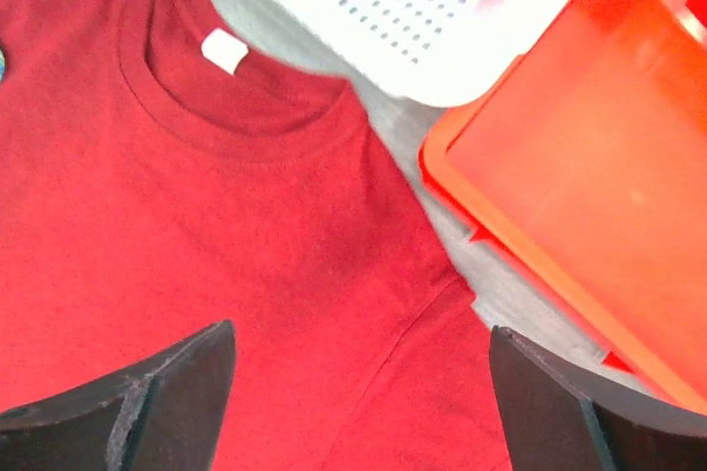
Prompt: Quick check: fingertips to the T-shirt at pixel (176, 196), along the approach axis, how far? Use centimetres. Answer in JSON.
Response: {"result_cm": 16.5}

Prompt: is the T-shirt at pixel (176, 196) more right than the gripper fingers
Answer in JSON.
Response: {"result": false}

